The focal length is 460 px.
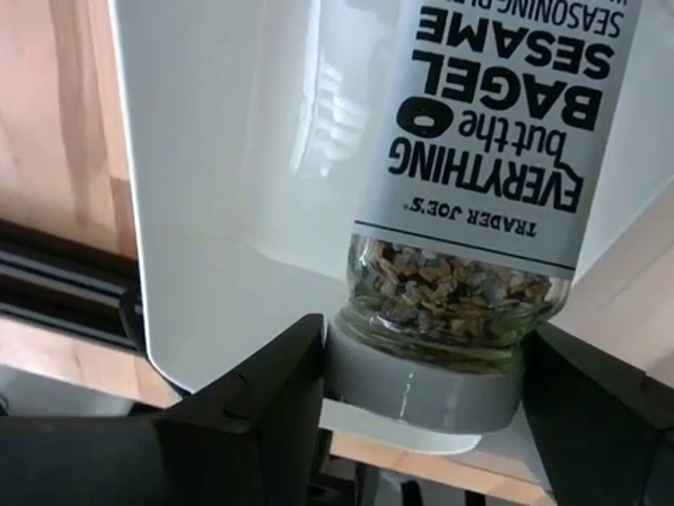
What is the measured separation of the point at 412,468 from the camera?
16.14 inches

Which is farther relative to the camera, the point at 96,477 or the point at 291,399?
the point at 291,399

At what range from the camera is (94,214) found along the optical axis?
250mm

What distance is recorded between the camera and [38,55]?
19.2 centimetres

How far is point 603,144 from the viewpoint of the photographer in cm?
7.9

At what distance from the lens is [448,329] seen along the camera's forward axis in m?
0.09

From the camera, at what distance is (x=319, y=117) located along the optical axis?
0.600 feet

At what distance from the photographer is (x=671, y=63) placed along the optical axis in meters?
0.15

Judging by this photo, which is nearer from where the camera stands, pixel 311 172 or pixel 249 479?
pixel 249 479

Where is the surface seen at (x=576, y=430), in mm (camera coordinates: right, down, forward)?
(41, 30, 74)

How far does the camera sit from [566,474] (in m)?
0.08

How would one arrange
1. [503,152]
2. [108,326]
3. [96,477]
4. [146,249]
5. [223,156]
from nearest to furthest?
[96,477] → [503,152] → [146,249] → [223,156] → [108,326]

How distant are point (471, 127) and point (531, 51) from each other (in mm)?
17

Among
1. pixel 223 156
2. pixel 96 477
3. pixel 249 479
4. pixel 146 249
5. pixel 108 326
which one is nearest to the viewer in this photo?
pixel 96 477

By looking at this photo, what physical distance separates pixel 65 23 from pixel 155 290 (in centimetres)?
11.2

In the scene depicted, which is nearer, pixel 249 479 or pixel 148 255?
pixel 249 479

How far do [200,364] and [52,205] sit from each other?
0.438 ft

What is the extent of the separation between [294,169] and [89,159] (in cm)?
10.3

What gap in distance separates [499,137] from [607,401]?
0.05 meters

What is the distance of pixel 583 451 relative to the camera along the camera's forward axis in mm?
72

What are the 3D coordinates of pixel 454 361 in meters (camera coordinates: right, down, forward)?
(0.022, 0.021, 0.085)

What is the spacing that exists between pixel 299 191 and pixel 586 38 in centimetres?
14.6

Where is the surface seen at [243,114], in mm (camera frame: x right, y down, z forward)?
(-37, -56, 186)
